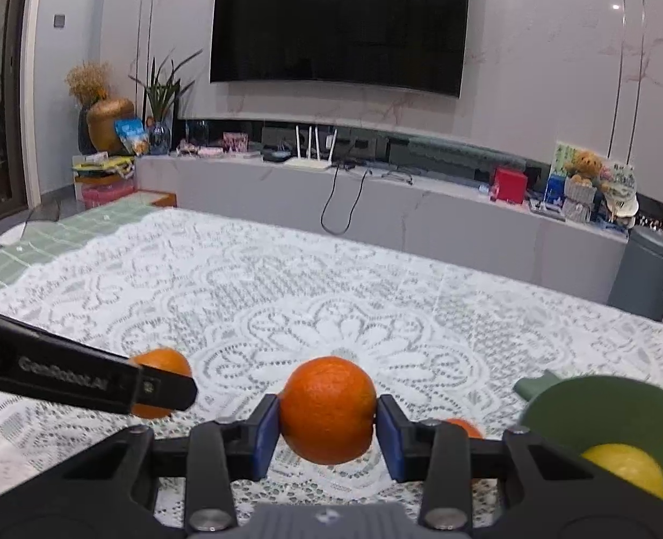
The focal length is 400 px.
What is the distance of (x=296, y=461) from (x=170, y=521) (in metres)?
0.090

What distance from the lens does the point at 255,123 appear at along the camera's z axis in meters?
2.015

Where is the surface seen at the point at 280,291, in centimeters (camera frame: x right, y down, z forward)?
(-5.7, 2.4, 44.8)

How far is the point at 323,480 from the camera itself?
22.4cm

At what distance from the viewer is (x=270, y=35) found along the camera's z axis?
65.73 inches

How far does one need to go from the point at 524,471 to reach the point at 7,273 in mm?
617

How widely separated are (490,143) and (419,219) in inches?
19.53

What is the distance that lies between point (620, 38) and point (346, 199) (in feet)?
4.856

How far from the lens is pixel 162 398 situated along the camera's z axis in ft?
0.540

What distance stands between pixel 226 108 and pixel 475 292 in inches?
74.47

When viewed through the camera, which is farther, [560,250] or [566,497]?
[560,250]

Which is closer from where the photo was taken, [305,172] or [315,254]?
[315,254]

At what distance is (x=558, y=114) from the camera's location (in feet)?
4.748

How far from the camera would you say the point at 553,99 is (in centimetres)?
142.9

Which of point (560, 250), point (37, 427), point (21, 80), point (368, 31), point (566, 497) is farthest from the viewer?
point (21, 80)

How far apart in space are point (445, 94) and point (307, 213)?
788 mm

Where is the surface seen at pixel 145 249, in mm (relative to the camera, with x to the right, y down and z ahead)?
(-264, -33, 533)

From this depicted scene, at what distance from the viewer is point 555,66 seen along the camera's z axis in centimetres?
136.9

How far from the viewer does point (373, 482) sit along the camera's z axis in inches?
8.84

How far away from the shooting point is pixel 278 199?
1768 millimetres

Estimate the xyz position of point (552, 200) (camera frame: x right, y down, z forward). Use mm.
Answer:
(960, -321, 1554)

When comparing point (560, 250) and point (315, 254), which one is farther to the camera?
point (560, 250)

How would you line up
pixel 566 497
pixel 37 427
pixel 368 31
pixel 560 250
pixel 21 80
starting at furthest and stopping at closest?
pixel 21 80
pixel 368 31
pixel 560 250
pixel 37 427
pixel 566 497
